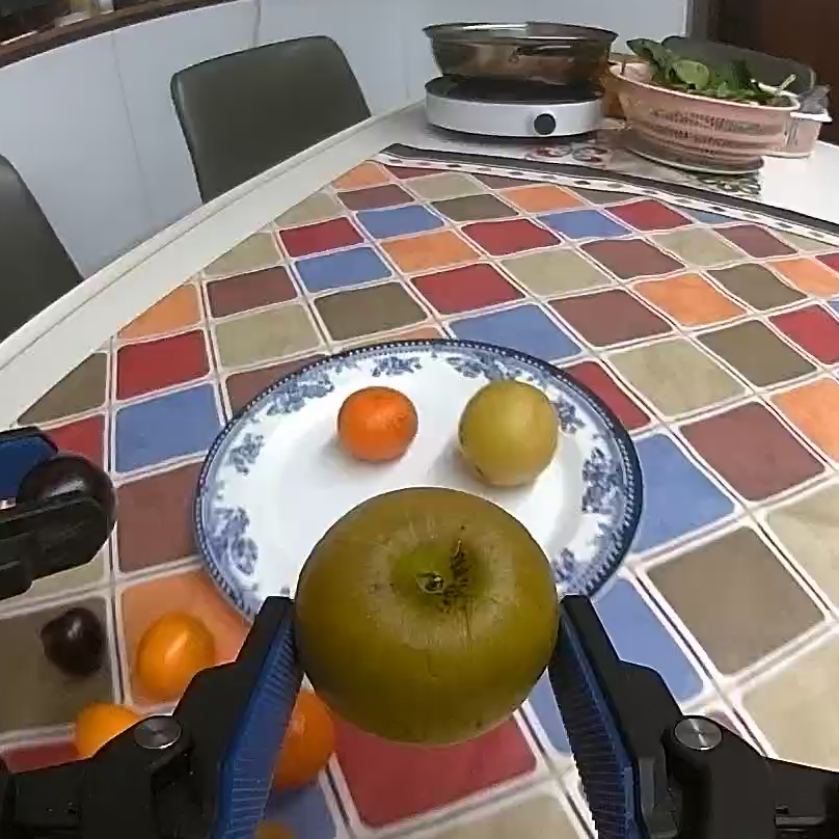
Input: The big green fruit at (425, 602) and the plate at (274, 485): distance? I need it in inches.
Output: 9.0 in
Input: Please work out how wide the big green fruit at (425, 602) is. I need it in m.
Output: 0.044 m
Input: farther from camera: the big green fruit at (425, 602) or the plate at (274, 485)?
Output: The plate
